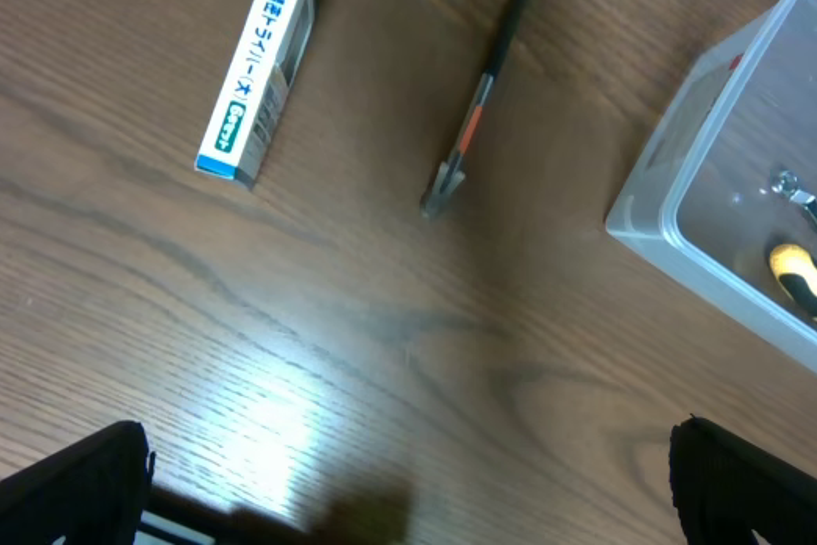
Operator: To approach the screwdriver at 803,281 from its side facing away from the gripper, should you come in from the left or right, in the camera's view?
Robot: right
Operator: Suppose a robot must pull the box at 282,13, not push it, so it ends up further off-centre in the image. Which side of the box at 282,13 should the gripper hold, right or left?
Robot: left
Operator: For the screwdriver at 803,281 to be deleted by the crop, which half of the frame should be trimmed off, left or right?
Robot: right
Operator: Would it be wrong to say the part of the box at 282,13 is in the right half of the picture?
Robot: yes
